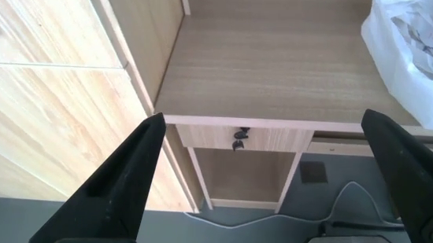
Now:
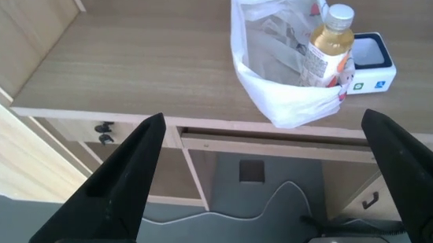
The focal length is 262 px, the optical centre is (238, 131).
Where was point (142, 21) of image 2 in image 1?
[252, 24]
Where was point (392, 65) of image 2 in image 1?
out of view
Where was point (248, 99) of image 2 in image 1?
[393, 103]
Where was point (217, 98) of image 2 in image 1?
[363, 103]
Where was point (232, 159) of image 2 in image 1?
hidden
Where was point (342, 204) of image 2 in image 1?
hidden
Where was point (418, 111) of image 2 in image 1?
out of view
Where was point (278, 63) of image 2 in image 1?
hidden
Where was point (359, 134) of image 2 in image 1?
out of view
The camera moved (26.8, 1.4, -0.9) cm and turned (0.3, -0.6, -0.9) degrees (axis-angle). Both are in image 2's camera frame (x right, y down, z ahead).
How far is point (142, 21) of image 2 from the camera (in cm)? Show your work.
Match in image 1: (252, 24)
Lens distortion: small
Without the rotation = (252, 24) rotated by (-0.3, 0.6, 0.9) degrees = (256, 26)
Parallax in x = 256 - 142 = 114 px
Pixels from centre = 256 - 238 = 18 px
Depth = (focal length * move right - pixels from centre * move ahead) / parallax = (262 * 26.8 - 18 * (-0.9)) / 114 = (7021.6 - (-16.2)) / 114 = 7037.8 / 114 = 61.7 cm
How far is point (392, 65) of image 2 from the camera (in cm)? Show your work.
Match in image 1: out of view, so can't triangulate
Depth by eye: about 45.9 cm
